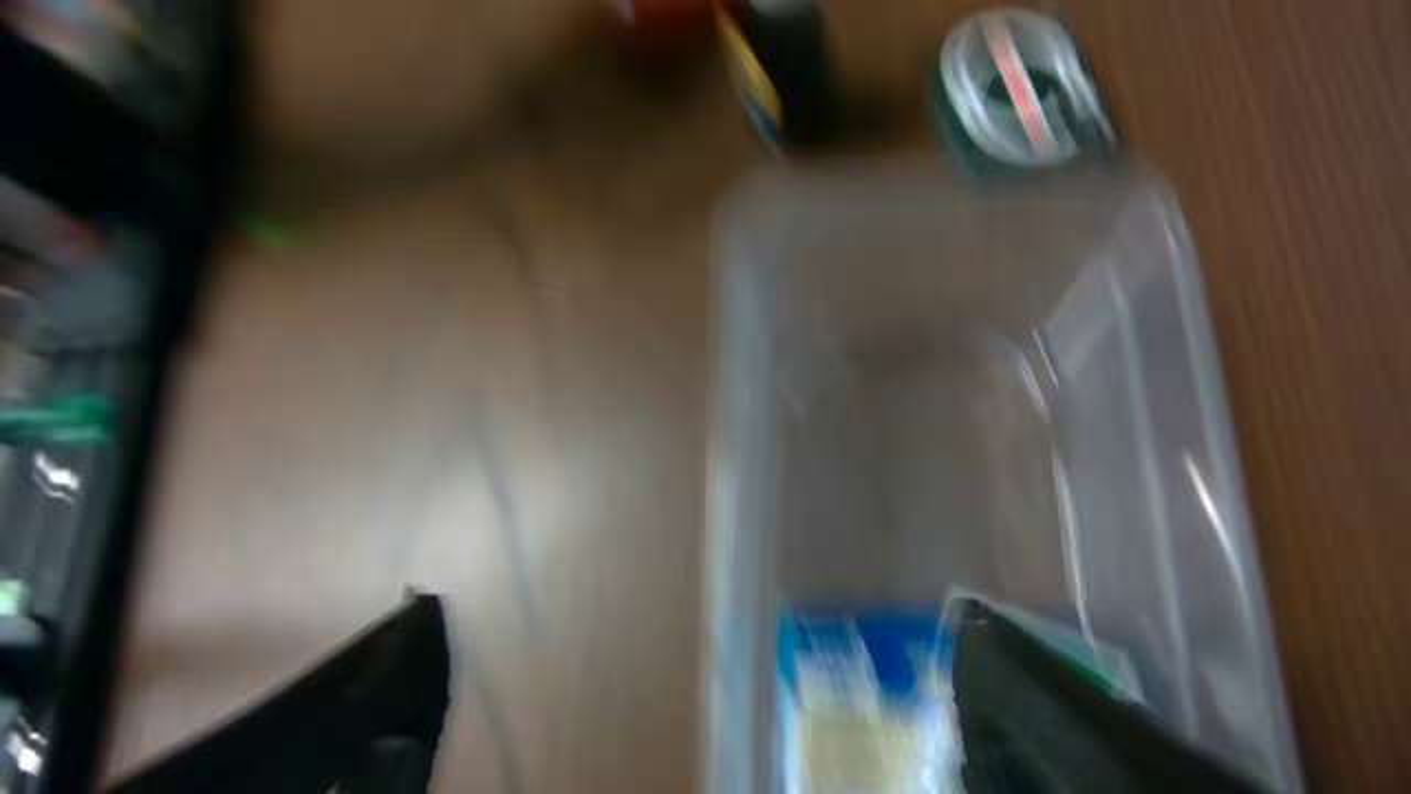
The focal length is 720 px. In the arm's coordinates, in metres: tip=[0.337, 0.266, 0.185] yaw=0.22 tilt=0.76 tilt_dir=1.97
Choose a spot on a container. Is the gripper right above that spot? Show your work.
Container: at (973, 442)
Spot straight below the gripper: (776, 641)
Error right in the picture ≈ 0.078 m
Error up in the picture ≈ 0.076 m
Picture right, in the arm's axes = (cos(yaw), sin(yaw)) = (cos(0.22), sin(0.22)) = (0.976, 0.218)
Picture up, in the arm's axes = (-sin(yaw), cos(yaw)) = (-0.218, 0.976)
Move = error right × picture right + error up × picture up = 0.078 × (0.976, 0.218) + 0.076 × (-0.218, 0.976) = (0.060, 0.091) m
New position = tip + move = (0.337, 0.266) + (0.060, 0.091) = (0.397, 0.357) m
Length of the move = √(0.060² + 0.091²) = 0.109 m
Lined up (within 0.02 m)? 0.109 ≥ 0.02, so no
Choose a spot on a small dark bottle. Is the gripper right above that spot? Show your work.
Small dark bottle: at (801, 80)
Spot straight below the gripper: (776, 641)
Error right in the picture ≈ 0.017 m
Error up in the picture ≈ 0.220 m
Picture right, in the arm's axes = (cos(yaw), sin(yaw)) = (cos(0.22), sin(0.22)) = (0.976, 0.218)
Picture up, in the arm's axes = (-sin(yaw), cos(yaw)) = (-0.218, 0.976)
Move = error right × picture right + error up × picture up = 0.017 × (0.976, 0.218) + 0.220 × (-0.218, 0.976) = (-0.031, 0.218) m
New position = tip + move = (0.337, 0.266) + (-0.031, 0.218) = (0.306, 0.484) m
Length of the move = √((-0.031)² + 0.218²) = 0.220 m
Lined up (within 0.02 m)? 0.220 ≥ 0.02, so no
